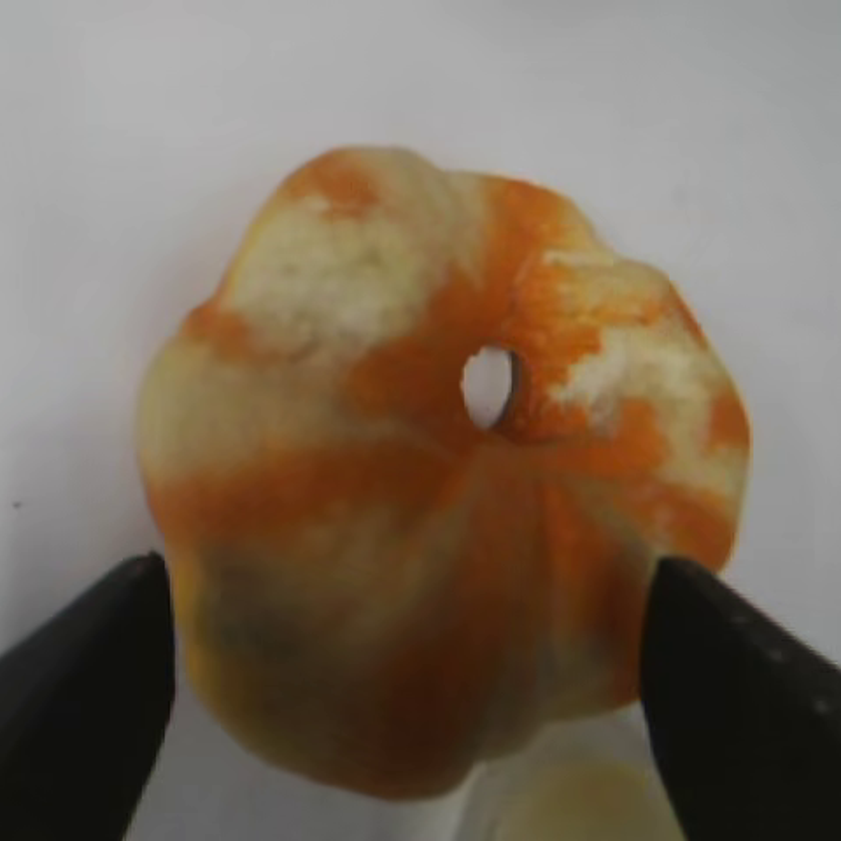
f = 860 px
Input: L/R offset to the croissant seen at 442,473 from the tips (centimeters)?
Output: Right: 0.4 cm.
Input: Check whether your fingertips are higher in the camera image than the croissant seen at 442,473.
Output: No.
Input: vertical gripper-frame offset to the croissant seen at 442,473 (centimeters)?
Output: Up: 2.4 cm.
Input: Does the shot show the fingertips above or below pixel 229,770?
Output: Above.
